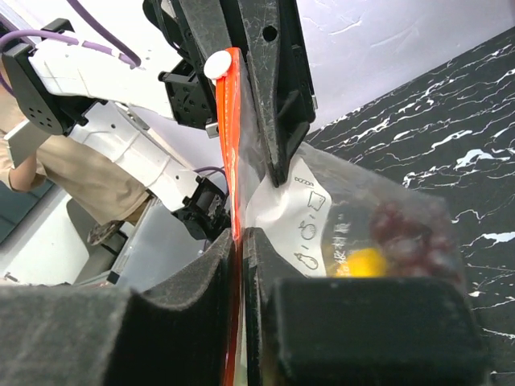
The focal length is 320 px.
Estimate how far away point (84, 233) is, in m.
2.28
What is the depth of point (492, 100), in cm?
44.2
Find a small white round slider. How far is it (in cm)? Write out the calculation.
Location: (217, 66)
Opposite edges: (206, 77), (230, 53)
Size in the image = √((230 − 206)² + (77 − 53)²) = 34 px
Real size ≈ 1.7 cm
Depth = focal length × real size / size in the image = 320 × 1.7 / 34 = 16.0 cm
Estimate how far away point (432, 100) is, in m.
0.52
